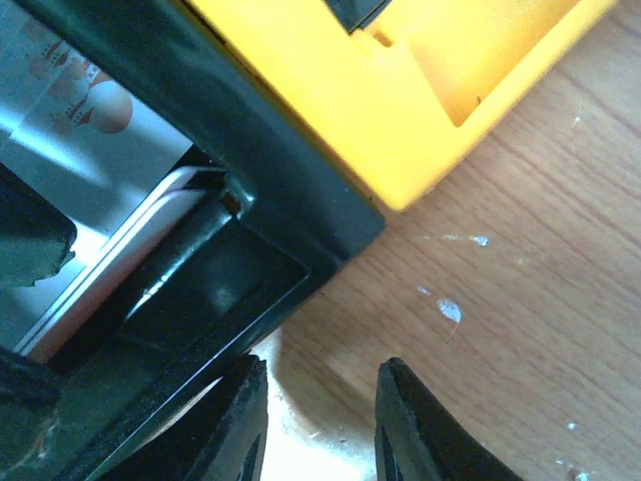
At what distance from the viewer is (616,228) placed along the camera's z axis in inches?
3.43

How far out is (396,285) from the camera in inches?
3.83

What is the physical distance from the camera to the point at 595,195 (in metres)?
0.088

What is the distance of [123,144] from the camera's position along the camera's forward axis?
0.097 m

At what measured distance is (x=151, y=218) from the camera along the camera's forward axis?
0.082 meters

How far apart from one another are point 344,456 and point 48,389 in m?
0.074

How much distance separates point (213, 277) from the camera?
8.9cm

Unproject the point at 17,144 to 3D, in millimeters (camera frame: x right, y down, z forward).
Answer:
(-78, -24, 100)

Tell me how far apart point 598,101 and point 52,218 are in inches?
4.84

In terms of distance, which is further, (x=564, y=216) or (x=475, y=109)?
(x=564, y=216)

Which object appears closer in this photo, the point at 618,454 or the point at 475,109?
the point at 475,109

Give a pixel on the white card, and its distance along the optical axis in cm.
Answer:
[70,129], 9.7 cm

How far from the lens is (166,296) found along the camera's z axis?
91mm

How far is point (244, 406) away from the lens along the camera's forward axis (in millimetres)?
72

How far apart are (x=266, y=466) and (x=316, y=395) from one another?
25 millimetres

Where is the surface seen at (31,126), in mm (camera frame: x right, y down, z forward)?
(-74, -29, 99)

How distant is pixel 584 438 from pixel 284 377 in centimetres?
7.2
